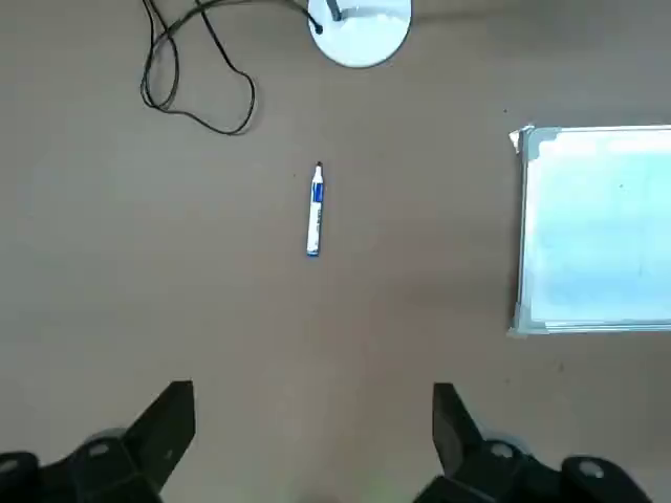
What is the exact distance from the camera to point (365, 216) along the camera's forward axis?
1.954ft

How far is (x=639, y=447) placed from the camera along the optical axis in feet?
2.09

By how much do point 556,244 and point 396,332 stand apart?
26.4cm

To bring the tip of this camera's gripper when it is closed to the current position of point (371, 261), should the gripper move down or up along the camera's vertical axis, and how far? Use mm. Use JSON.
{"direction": "up", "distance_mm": 44}

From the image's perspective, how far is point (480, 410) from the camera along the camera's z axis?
0.64 m

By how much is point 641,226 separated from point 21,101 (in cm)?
91.0

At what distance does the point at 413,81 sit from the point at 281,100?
18.6 cm

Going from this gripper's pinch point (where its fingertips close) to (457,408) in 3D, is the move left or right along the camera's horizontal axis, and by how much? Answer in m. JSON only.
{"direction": "right", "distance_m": 0.043}

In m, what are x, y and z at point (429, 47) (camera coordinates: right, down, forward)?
(0.126, -0.288, 0.554)

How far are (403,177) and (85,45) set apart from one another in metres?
0.49

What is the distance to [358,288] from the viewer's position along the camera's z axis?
613 millimetres

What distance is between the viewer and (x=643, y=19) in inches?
21.15

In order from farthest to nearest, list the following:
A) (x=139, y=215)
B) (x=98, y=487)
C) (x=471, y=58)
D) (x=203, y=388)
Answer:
(x=203, y=388), (x=139, y=215), (x=471, y=58), (x=98, y=487)

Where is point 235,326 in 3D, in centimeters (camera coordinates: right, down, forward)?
(-15.8, 10.7, 63.0)

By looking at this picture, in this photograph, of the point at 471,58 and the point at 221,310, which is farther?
the point at 221,310

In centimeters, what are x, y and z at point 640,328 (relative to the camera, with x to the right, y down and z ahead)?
(44.9, 10.6, 59.7)

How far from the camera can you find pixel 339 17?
526 millimetres

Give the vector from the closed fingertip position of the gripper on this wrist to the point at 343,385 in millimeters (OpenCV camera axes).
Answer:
(18, 151, 483)

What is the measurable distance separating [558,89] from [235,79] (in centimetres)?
44.9

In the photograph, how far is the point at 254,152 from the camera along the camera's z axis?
0.59 meters

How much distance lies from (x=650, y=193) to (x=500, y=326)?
0.28 m

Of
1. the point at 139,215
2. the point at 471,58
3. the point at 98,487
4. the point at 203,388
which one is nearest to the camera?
the point at 98,487

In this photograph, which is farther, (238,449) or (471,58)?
(238,449)

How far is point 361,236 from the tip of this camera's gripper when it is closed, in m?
0.45

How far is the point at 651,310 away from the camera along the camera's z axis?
23.35 inches

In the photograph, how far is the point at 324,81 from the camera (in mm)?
567
